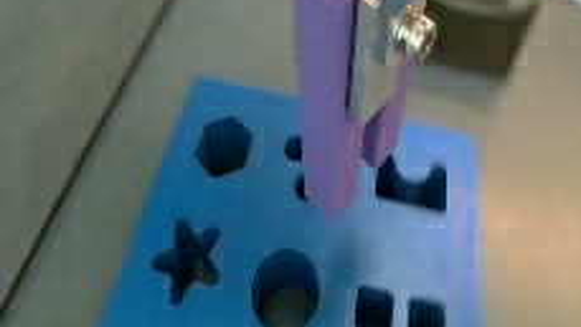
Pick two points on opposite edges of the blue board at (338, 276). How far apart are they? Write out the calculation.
Actual span ≈ 23.2 cm
Endpoints: (123, 276), (480, 276)
Span in the image = 480 - 123 = 357 px
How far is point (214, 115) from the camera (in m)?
0.312
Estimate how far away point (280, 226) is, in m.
0.271
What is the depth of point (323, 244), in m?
0.266
